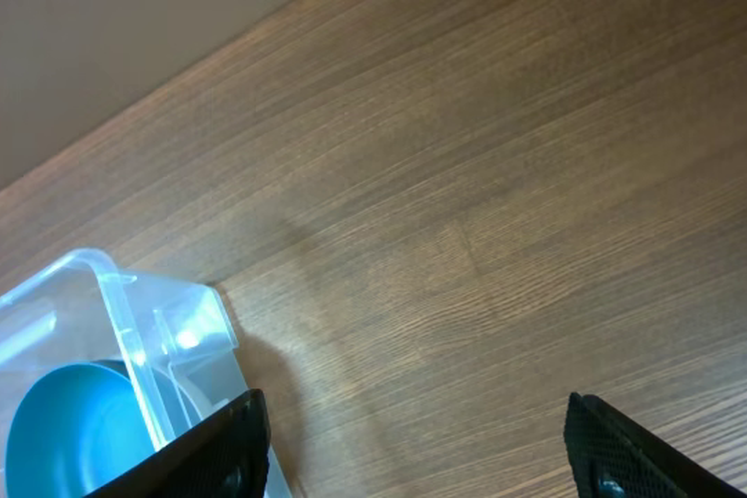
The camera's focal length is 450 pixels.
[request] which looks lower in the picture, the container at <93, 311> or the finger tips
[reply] The finger tips.
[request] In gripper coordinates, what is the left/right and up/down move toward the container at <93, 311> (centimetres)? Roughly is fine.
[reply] Left by 29 centimeters, down by 14 centimeters.
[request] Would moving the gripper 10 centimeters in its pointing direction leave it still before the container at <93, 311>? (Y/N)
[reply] Y.
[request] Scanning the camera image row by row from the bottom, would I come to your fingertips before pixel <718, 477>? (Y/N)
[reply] N.
